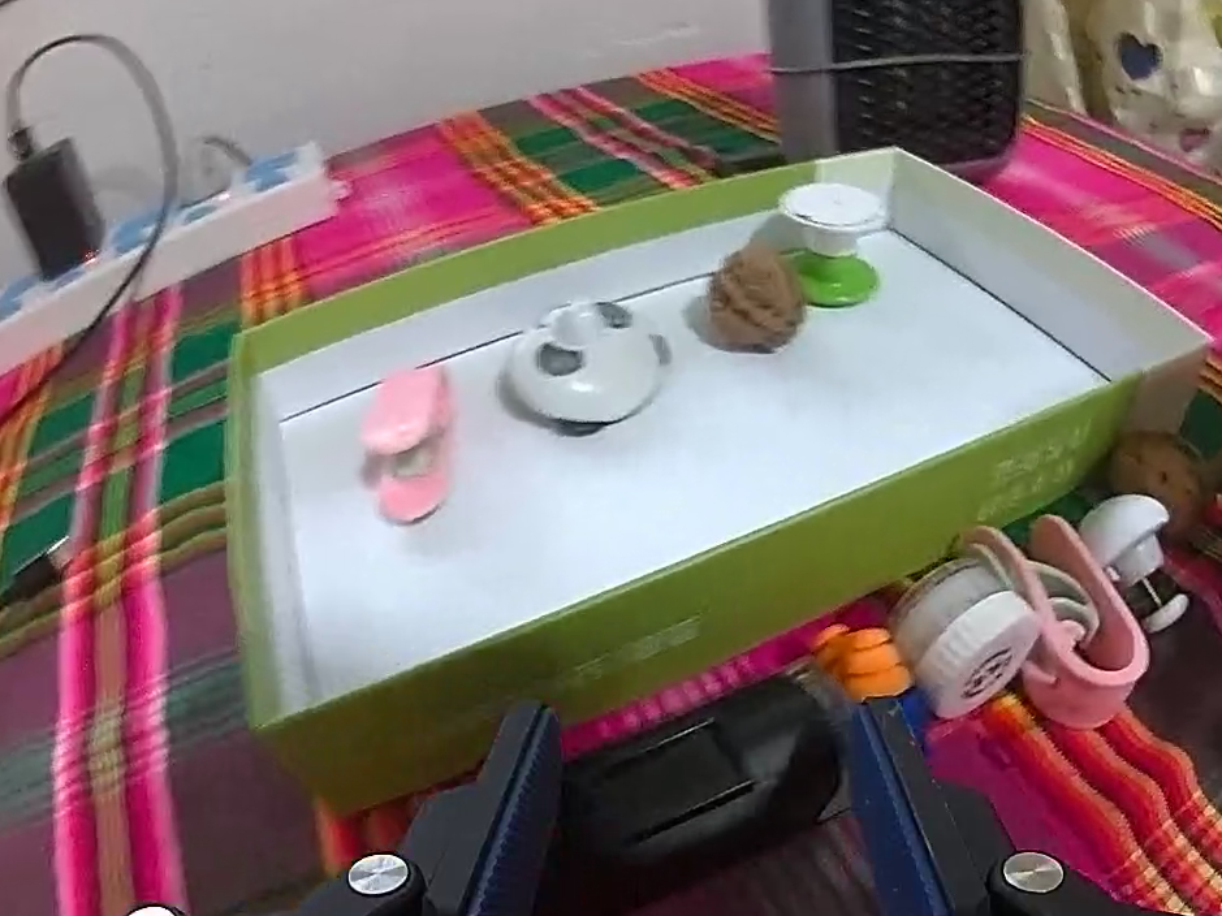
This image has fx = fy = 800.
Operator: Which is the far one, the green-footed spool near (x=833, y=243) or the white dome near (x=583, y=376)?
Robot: the green-footed spool
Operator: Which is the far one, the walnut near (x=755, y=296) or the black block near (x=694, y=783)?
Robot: the walnut
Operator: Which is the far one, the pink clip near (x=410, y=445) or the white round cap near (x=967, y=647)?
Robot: the pink clip
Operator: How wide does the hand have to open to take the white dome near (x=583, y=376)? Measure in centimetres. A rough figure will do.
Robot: ~4 cm
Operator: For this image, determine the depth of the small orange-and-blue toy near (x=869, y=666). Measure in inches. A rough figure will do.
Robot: ~5 in
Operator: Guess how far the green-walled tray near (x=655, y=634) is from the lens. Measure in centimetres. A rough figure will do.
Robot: ~14 cm
